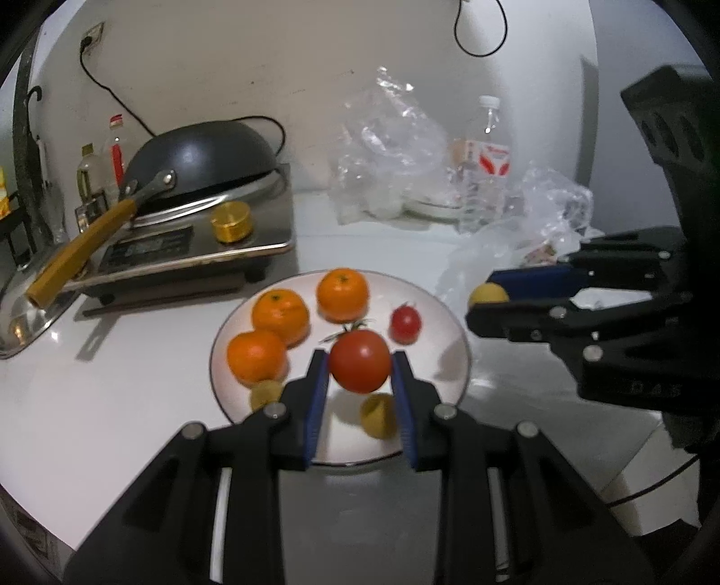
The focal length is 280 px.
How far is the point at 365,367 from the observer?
107 mm

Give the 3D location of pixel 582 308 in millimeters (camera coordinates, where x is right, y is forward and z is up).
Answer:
(89, 82, -7)

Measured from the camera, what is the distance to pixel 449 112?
56.8cm

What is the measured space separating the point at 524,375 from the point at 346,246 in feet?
0.882

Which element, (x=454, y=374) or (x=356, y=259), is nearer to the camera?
(x=454, y=374)

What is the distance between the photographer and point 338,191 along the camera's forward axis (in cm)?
39.7

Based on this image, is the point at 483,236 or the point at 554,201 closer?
the point at 483,236

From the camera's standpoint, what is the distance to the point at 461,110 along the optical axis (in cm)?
56.7

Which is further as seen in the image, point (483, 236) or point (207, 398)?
point (483, 236)

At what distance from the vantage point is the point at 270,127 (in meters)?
0.524

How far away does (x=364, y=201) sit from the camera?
428mm

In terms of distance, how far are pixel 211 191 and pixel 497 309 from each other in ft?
1.141

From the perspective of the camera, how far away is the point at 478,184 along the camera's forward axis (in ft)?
1.121

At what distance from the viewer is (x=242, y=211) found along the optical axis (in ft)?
0.721

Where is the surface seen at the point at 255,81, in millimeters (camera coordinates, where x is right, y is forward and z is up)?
(-228, 452, 464)

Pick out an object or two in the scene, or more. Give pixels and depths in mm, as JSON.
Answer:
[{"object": "white plate", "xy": [443, 360], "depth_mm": 183}, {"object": "tomato", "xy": [359, 360], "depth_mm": 108}]

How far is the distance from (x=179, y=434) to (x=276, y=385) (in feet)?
0.293

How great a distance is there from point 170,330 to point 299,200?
0.408 metres
